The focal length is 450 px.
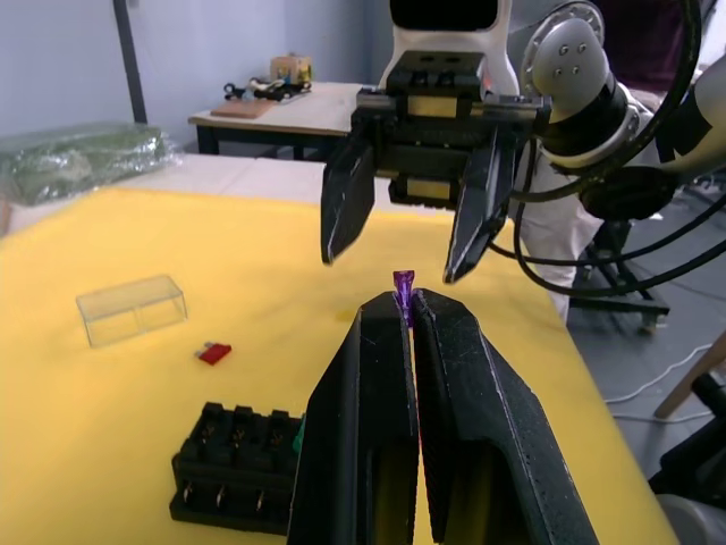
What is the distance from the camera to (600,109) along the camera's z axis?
0.910 feet

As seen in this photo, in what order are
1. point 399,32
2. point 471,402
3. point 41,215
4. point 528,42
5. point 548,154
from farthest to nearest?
point 41,215, point 548,154, point 528,42, point 399,32, point 471,402

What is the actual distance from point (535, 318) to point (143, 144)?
0.614 meters

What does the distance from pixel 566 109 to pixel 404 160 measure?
141 millimetres

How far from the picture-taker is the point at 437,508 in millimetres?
66

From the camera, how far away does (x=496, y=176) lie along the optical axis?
0.546 ft

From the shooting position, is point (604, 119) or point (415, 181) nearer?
point (415, 181)

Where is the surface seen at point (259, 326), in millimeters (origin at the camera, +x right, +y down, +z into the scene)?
(-74, 46, 328)

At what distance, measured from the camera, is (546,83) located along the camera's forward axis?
0.260m

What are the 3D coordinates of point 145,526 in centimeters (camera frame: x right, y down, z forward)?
(-9.3, 11.5, 19.1)

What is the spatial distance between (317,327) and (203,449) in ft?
0.463

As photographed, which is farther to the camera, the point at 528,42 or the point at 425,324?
the point at 528,42

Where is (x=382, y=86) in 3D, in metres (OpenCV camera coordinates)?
(0.010, -0.076, 0.194)

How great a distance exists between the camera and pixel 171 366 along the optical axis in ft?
0.943

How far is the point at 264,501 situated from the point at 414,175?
6.21 inches

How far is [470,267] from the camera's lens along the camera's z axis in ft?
0.489

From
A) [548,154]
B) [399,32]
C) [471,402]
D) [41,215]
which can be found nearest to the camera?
[471,402]

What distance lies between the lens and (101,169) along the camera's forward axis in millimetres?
622

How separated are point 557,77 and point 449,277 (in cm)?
18.0

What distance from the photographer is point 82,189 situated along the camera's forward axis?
607mm

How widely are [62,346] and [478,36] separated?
313mm

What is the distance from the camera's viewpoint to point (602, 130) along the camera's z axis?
289 mm

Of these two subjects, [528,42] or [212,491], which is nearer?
[212,491]
